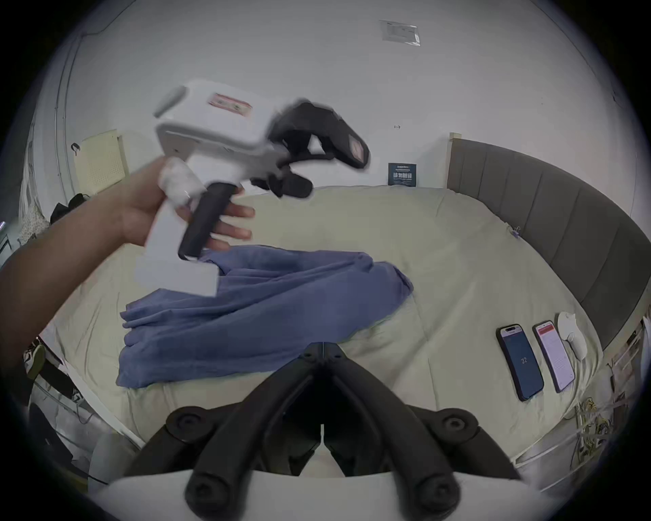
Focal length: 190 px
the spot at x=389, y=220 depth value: 59.1 cm
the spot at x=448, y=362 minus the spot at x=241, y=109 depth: 11.0 cm
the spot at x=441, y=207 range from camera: 65.5 cm
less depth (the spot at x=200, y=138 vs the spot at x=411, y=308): the spot at x=200, y=138
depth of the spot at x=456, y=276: 36.1 cm
